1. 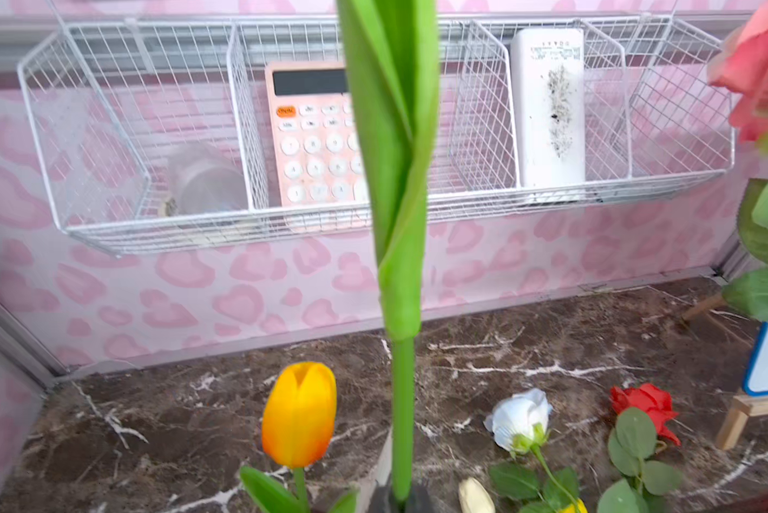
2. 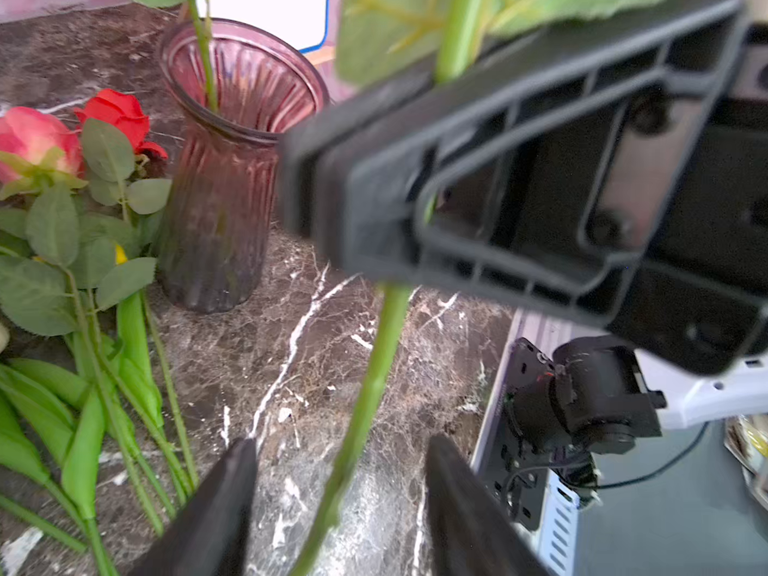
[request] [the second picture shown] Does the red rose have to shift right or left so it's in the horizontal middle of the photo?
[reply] right
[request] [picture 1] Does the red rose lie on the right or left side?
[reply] right
